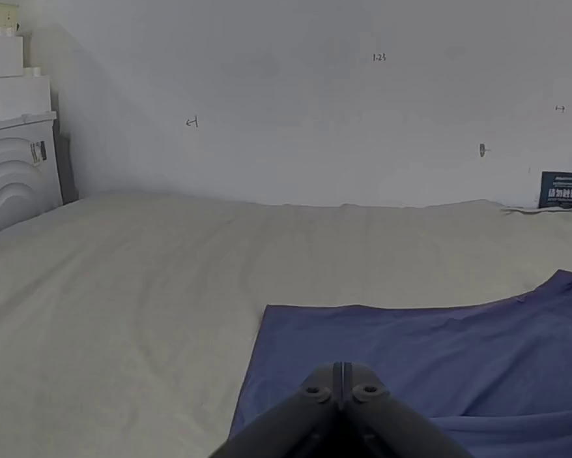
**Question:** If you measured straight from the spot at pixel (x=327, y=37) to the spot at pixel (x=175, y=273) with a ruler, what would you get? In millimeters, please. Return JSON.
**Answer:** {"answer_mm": 833}

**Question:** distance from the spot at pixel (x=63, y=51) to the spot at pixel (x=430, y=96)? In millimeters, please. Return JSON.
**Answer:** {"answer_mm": 1480}

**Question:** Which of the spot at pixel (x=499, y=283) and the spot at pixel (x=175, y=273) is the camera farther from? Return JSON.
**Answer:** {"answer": "spot at pixel (x=175, y=273)"}

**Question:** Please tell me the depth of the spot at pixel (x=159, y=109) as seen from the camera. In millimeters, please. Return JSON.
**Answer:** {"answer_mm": 1263}

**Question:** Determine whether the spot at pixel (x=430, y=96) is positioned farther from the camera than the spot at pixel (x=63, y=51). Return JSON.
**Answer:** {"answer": false}

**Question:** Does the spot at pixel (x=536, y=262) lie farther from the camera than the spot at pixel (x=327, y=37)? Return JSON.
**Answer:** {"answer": false}

